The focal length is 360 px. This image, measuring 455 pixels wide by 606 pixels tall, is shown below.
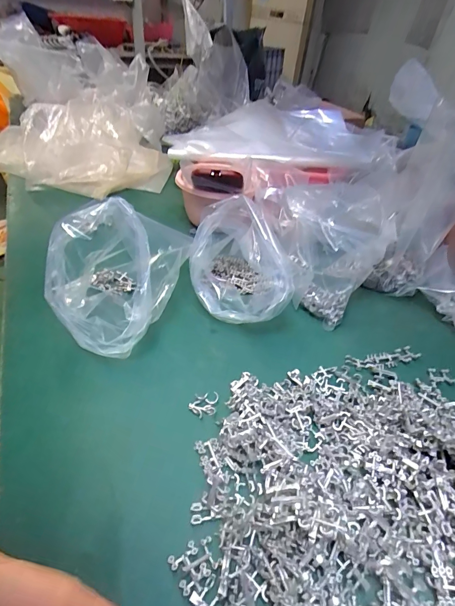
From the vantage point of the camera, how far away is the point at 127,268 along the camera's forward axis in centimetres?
52.4

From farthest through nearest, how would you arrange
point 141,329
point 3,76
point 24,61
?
point 3,76, point 24,61, point 141,329

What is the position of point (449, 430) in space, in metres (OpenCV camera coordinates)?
(0.200, 0.115, 0.322)

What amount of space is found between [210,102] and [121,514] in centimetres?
104.1

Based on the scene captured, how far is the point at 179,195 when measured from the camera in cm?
82.4

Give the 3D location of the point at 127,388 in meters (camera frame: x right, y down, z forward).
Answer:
(-0.107, 0.092, 0.383)

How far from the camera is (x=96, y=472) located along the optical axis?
1.032 feet

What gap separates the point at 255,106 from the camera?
88.6 cm

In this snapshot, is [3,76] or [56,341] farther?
[3,76]

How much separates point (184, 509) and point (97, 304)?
0.261 metres

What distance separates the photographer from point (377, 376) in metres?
0.415

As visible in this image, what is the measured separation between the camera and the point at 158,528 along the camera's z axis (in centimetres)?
28.4

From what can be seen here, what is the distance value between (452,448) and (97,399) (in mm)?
340

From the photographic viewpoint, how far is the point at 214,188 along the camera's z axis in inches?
22.82

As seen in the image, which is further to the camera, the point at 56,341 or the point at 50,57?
the point at 50,57

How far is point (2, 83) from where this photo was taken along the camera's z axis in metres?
1.344

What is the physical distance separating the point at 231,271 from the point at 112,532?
0.360m

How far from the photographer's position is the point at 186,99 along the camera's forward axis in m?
1.016

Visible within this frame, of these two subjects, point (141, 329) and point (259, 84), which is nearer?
point (141, 329)

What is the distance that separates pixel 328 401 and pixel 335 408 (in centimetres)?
1.1

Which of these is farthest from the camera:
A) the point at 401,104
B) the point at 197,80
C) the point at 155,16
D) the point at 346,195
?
the point at 155,16

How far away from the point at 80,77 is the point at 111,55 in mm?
159

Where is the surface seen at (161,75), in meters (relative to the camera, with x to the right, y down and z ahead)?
(-0.371, -1.277, 2.004)
